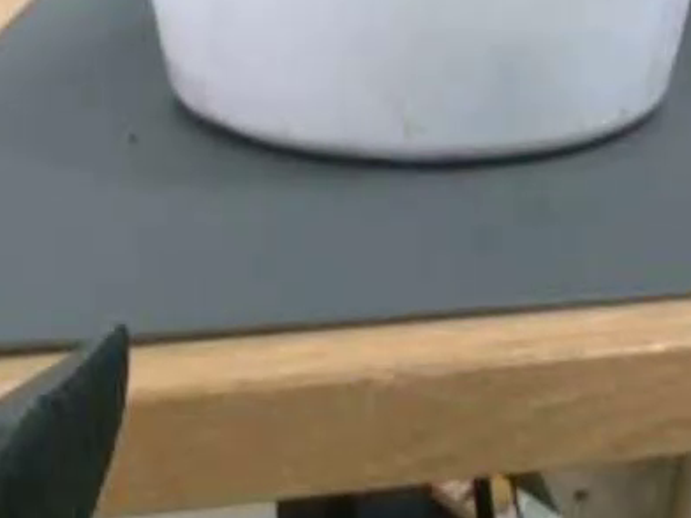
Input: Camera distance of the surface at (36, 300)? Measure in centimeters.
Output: 22.3
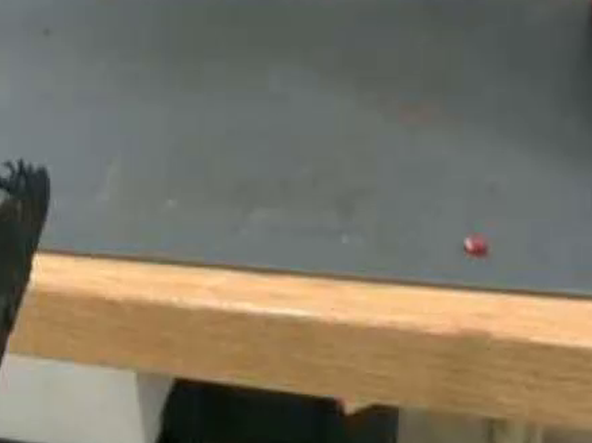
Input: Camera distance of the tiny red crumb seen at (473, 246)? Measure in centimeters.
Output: 23.7
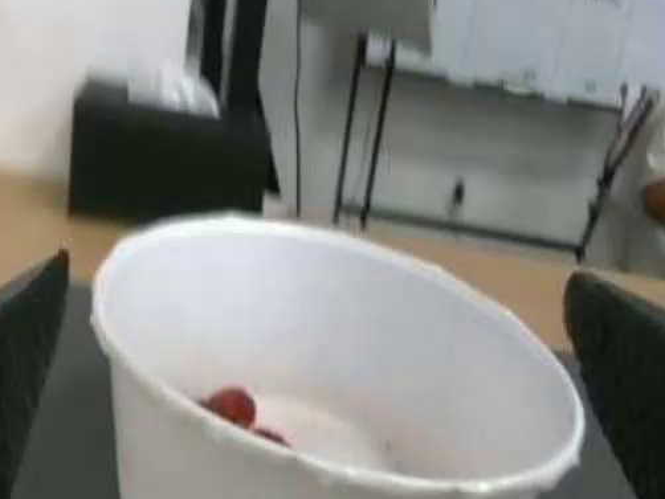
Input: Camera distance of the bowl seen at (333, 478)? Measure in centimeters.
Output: 22.0
